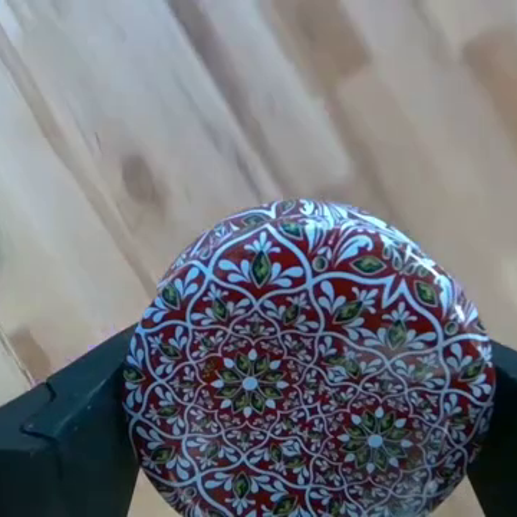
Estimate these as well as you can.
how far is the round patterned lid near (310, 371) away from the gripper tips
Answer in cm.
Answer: 3.8 cm
